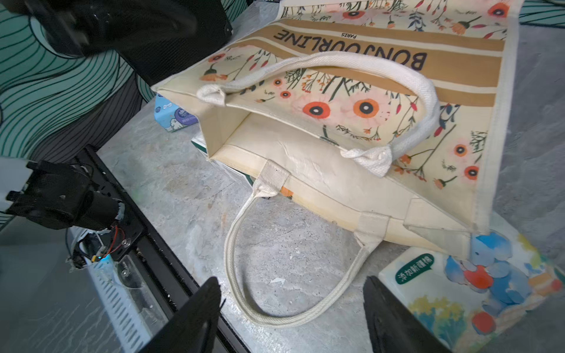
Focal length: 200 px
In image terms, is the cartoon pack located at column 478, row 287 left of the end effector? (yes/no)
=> no
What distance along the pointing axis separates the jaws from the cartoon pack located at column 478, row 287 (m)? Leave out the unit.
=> 0.067
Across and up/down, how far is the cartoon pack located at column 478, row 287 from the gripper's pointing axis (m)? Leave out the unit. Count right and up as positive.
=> 0.186, -0.093
